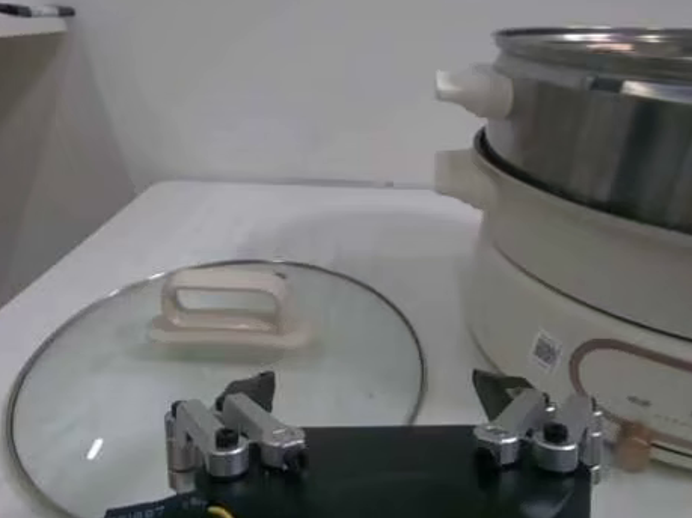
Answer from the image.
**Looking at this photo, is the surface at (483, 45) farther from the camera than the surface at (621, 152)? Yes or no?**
yes

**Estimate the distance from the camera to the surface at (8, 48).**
Somewhere near 633 mm.

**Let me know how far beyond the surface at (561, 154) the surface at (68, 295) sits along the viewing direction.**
It's 188 mm farther away.

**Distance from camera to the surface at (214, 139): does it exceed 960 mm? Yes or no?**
no

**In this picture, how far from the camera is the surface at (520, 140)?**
Somewhere near 290 mm.

